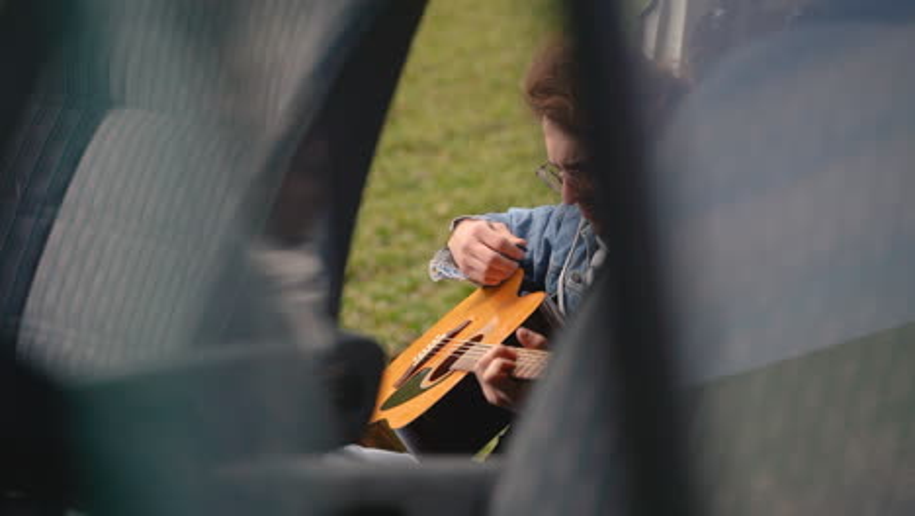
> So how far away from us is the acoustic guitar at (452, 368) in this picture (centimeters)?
408.0 centimeters
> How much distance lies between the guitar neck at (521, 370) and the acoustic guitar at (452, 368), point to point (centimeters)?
50.6 centimeters
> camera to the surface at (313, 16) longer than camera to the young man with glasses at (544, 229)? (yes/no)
no
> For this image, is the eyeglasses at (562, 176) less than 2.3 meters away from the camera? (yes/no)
no
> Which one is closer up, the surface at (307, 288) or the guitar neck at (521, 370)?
the surface at (307, 288)
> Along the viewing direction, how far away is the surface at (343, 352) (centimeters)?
304.5 centimeters
